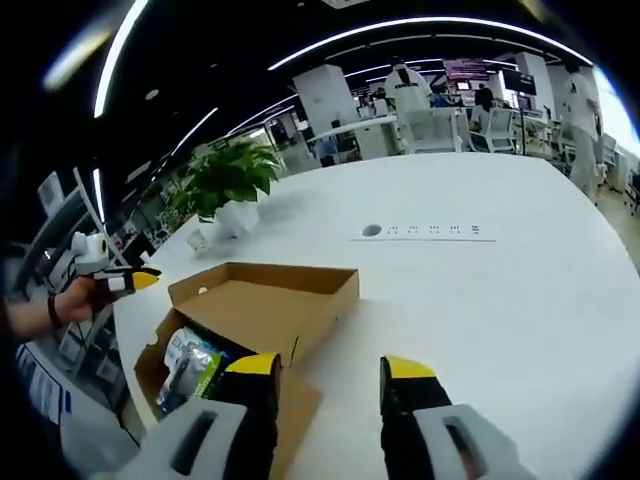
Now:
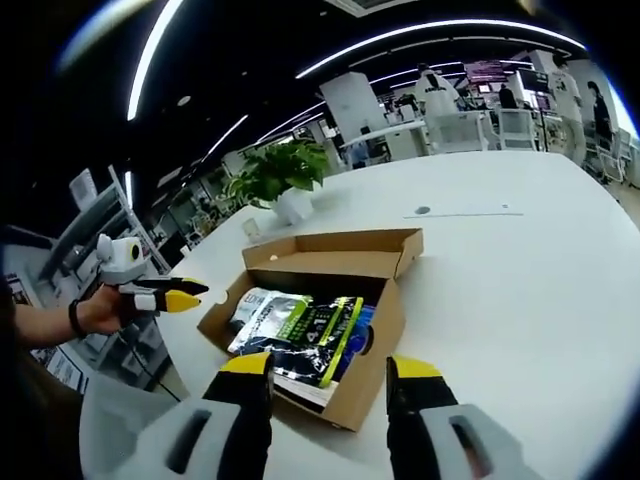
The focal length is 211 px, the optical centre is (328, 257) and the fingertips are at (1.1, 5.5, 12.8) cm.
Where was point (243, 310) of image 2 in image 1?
[170, 355]
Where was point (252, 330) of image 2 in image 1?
[173, 383]
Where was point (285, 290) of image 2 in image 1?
[205, 337]
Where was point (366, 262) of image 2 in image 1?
[287, 312]
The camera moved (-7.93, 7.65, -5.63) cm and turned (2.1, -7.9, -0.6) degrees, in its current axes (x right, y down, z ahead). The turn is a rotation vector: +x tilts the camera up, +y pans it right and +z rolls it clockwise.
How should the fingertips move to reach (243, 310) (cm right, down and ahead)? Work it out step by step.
In image 1: (170, 355)
Lens distortion: too large to triangulate
Estimated depth: about 32.7 cm
Right of the camera: about -14.3 cm
Down from the camera: about 9.0 cm
From the fingertips = (right, down, depth) - fingertips = (-14.3, 9.0, 32.7) - (1.1, 5.5, 12.8) = (-15.4, 3.5, 19.9) cm
Would closing now pinch that exact spot? no
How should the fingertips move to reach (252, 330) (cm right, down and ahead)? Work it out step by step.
In image 1: (173, 383)
Lens distortion: too large to triangulate
Estimated depth: about 26.9 cm
Right of the camera: about -10.6 cm
Down from the camera: about 10.3 cm
From the fingertips = (right, down, depth) - fingertips = (-10.6, 10.3, 26.9) - (1.1, 5.5, 12.8) = (-11.7, 4.8, 14.1) cm
Would closing now pinch that exact spot? no
